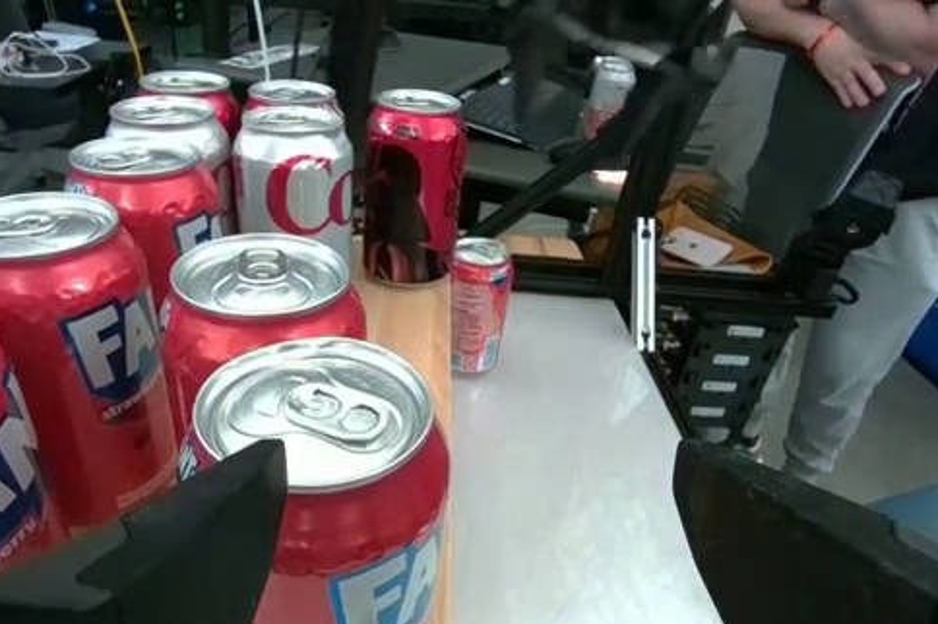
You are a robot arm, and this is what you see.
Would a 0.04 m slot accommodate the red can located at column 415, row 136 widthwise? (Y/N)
N.

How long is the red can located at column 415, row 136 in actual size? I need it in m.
0.127 m.

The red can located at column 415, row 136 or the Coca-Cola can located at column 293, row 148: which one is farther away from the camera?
The red can.

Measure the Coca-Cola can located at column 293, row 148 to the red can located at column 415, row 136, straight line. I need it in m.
0.090 m.

